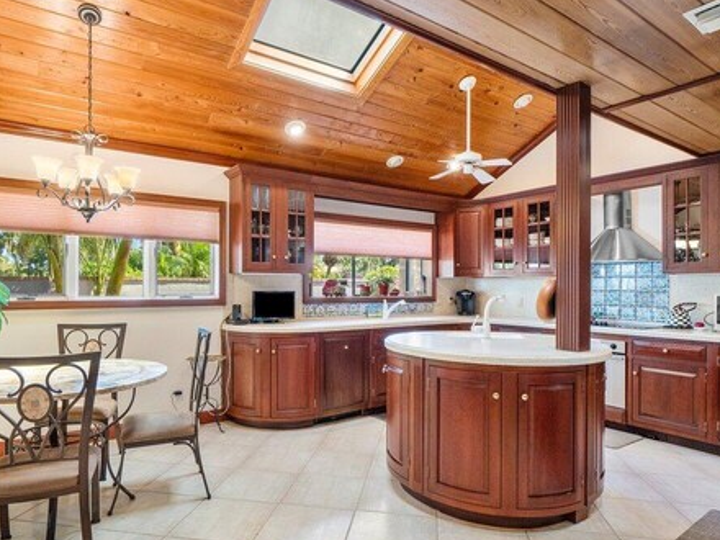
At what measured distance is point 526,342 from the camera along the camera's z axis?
3016 millimetres

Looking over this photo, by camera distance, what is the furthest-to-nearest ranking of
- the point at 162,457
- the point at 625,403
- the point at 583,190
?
the point at 625,403
the point at 162,457
the point at 583,190

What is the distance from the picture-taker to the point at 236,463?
3388 mm

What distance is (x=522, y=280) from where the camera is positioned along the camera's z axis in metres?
5.61

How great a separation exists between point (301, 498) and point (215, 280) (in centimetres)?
241

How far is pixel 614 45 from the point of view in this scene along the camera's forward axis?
2.39 meters

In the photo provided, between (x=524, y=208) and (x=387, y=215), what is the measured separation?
1562mm

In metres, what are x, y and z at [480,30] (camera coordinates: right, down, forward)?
(0.57, -1.14, 2.28)

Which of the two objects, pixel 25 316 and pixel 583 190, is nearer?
pixel 583 190

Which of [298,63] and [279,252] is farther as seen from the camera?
[279,252]

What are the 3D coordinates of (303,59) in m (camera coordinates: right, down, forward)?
(-0.47, -1.74, 3.92)

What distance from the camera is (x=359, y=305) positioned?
17.9ft

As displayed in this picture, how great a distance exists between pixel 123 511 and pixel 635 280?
4855mm

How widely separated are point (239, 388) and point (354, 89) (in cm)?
290

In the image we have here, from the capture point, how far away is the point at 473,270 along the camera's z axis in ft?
19.0

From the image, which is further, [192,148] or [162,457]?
[192,148]

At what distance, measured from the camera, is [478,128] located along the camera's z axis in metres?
4.99

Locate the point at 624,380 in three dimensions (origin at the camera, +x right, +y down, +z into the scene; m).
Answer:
(2.34, 0.99, 4.19)

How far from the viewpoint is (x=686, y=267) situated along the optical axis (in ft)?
13.8

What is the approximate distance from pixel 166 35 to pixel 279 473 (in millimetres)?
3101

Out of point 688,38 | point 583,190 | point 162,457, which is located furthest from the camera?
point 162,457

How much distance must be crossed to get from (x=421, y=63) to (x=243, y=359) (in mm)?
3006

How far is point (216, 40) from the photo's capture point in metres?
3.30
